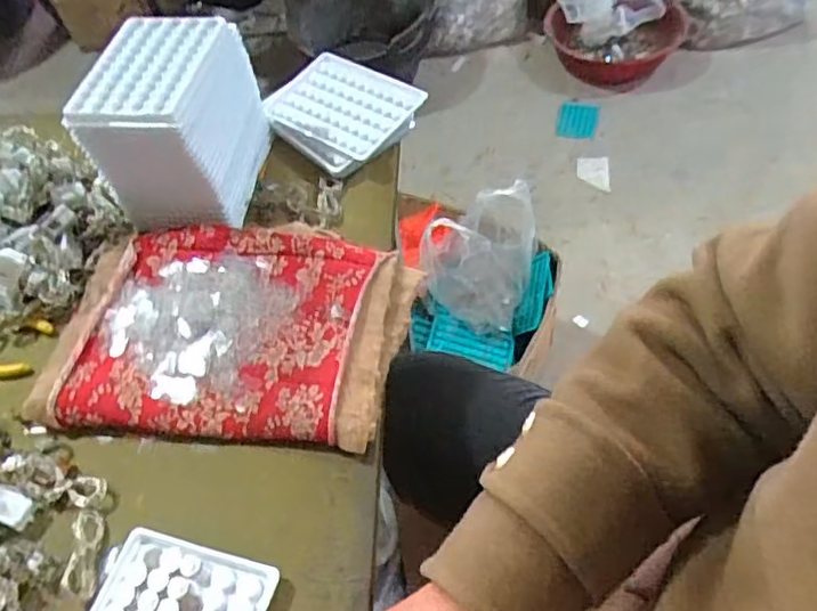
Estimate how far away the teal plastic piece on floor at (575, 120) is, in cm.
171.3
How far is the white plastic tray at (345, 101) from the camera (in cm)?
59.6
